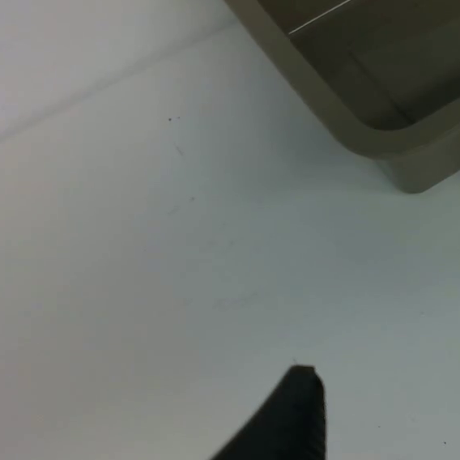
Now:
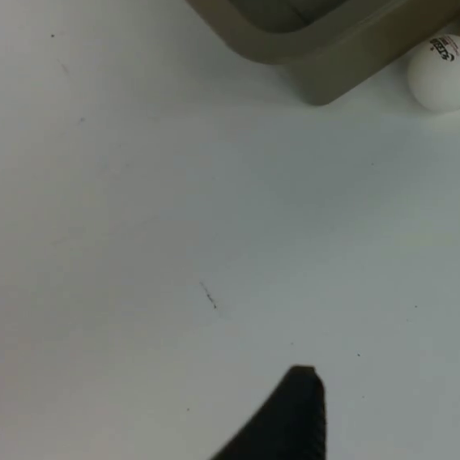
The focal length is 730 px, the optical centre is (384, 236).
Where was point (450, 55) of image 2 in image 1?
out of view
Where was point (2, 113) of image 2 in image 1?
[122, 189]
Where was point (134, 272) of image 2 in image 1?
[231, 345]
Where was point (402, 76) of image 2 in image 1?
out of view
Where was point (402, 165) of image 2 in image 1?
out of view
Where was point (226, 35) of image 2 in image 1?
[335, 129]
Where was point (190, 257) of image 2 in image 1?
[285, 333]
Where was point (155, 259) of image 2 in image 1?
[252, 333]
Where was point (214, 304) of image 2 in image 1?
hidden
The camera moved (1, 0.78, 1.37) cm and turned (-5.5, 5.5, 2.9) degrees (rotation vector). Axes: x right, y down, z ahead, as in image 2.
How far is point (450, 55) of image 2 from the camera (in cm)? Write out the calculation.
Match in image 1: out of view, so can't triangulate
Depth by eye ~ 37.0 cm
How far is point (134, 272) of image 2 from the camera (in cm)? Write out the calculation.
Match in image 1: (231, 345)
Lens distortion: small
Without the rotation = (231, 345) rotated by (5.5, -5.5, -2.9) degrees = (162, 285)
Disparity in x = 162 - 134 = 28 px
Pixels from centre = 162 - 384 = -222 px
Depth = (focal length * move right - pixels from centre * move ahead) / disparity = (730 * 1 - (-222) * 1.37) / 28 = (730 - (-304.14)) / 28 = 1034.14 / 28 = 36.9 cm
